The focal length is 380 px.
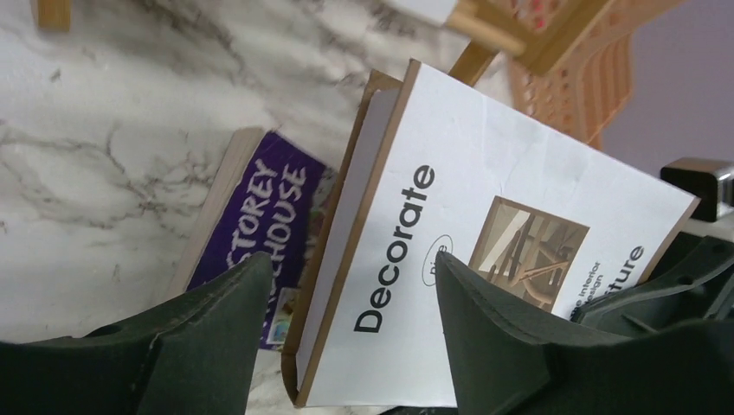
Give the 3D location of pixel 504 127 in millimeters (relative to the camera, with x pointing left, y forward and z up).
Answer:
(-60, 167, 38)

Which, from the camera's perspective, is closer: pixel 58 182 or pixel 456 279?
pixel 456 279

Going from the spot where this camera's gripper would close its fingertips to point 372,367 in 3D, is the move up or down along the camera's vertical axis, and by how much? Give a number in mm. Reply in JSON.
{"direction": "down", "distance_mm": 55}

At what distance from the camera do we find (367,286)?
16.5cm

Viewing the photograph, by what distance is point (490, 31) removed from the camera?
0.994ft

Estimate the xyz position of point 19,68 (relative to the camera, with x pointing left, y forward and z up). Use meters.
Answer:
(0.164, 0.173, 0.067)

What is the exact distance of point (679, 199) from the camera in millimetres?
227

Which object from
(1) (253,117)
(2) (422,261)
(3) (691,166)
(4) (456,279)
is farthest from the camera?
(3) (691,166)

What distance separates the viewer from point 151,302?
21.7cm

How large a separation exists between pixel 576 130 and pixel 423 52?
25.7cm

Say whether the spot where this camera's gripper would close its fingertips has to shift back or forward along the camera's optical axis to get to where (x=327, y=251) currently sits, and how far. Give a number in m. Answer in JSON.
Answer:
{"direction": "forward", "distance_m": 0.021}

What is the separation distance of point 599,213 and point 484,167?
89 millimetres

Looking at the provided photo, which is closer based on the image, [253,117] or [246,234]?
[246,234]

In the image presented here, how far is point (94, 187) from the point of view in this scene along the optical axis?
19.6cm

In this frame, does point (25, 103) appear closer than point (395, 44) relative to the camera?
Yes

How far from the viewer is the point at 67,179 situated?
18.7cm

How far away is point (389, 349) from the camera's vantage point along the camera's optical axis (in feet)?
0.588

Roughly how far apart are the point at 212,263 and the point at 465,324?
163 millimetres

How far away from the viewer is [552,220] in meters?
0.199

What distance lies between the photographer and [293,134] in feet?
0.922

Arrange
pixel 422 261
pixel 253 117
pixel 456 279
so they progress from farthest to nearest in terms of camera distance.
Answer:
pixel 253 117 > pixel 422 261 > pixel 456 279

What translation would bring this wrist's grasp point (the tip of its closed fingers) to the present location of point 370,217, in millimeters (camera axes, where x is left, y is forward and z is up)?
(-7, 6, 17)

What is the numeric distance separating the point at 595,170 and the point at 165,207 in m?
0.242

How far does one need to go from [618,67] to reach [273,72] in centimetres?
70.1

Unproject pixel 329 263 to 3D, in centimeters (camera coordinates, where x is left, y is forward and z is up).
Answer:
(1.8, 16.7, -2.3)

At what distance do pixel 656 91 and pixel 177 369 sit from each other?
2.939ft

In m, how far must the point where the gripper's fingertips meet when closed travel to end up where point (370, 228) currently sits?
0.016
